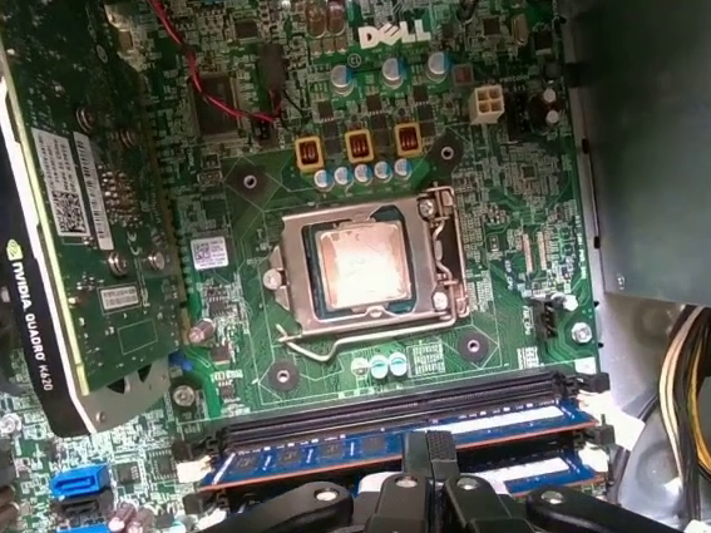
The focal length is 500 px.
Question: What gripper opening do I need for the processor socket at (375, 270)? (in inches) Number only.
Answer: 2.0

Question: Tell me how long the processor socket at (375, 270) is, end to end. (in inches) Number only.
Answer: 2.9

